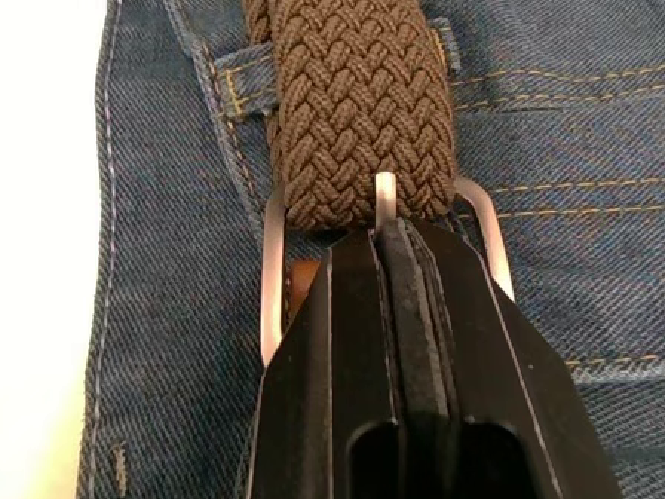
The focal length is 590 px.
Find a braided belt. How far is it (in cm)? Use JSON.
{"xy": [364, 110], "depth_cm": 9.4}
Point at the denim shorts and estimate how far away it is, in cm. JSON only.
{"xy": [628, 15], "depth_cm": 12.7}
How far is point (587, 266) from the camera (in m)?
0.099
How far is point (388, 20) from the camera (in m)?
0.099
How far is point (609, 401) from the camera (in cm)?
8.8
